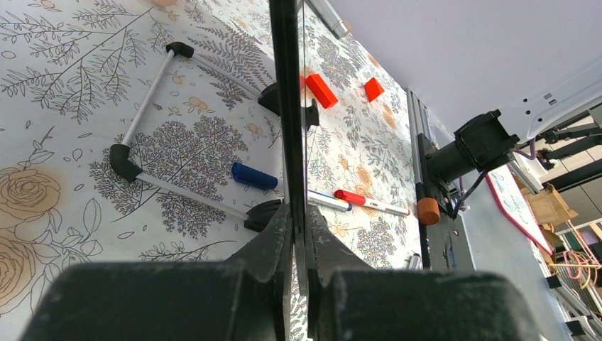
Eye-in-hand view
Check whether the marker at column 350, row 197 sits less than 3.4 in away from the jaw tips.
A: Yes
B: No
B
